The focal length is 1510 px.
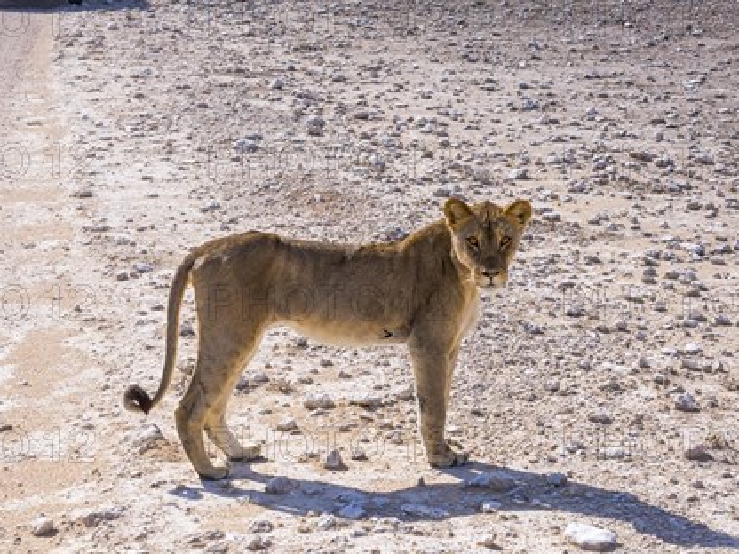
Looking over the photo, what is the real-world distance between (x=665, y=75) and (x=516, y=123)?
464cm

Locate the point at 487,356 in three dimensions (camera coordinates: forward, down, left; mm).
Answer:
(10073, 527, -788)

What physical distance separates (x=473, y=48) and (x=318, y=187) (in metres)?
10.0

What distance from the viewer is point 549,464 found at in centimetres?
833

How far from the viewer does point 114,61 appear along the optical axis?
23.6 metres

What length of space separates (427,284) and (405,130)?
9.40 meters

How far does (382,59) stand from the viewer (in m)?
23.0

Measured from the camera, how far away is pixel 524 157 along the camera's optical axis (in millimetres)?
16125

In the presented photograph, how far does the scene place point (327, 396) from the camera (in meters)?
9.36

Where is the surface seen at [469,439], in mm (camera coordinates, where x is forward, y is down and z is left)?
(8737, 939, -580)

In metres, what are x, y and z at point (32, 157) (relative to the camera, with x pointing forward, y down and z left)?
(16.81, -1.33, 3.74)

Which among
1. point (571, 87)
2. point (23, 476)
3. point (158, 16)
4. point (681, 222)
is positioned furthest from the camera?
point (158, 16)

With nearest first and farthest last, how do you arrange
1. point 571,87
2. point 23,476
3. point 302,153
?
point 23,476, point 302,153, point 571,87

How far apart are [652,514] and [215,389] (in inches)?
93.5

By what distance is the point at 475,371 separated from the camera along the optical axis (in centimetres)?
980

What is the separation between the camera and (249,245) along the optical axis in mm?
8090

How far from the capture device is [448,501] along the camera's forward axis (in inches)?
307

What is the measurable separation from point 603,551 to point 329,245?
2.35 m

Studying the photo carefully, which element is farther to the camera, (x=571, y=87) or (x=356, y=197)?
(x=571, y=87)

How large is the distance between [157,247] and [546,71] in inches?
406

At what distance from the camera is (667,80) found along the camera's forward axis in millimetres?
21254

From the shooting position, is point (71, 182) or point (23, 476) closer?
point (23, 476)
